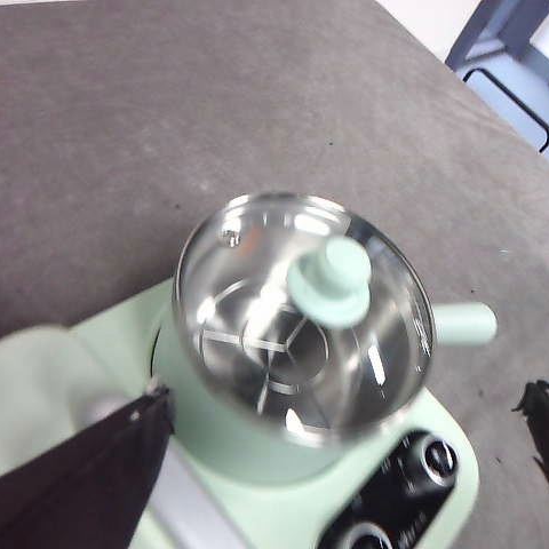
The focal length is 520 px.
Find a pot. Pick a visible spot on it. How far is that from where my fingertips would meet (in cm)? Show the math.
Where the fingertips would meet: at (355, 399), depth ≈ 12.3 cm
Pot: at (301, 325), depth ≈ 30.0 cm
Ahead = object depth − fingertip depth = 30.0 − 12.3 = 17.7 cm
Right of the fingertips ≈ -3.0 cm
Down from the fingertips ≈ 0.0 cm
Total distance = √(ahead² + right² + down²) = √(17.7² + (-3.0)² + 0.0²) = 18.0 cm
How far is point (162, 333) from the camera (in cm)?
33.6
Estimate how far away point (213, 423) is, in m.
0.270
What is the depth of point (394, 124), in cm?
71.8
